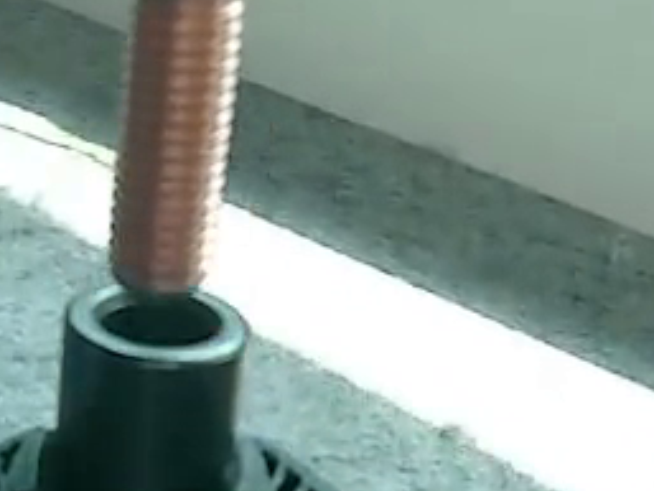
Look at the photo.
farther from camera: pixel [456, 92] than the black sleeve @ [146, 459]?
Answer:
Yes.
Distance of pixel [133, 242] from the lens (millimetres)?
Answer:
99 millimetres.
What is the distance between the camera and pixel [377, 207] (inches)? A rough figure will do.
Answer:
18 inches.
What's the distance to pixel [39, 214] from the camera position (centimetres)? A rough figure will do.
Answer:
41 centimetres.
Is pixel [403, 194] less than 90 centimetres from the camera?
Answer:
Yes.
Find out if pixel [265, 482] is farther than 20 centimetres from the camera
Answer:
No.
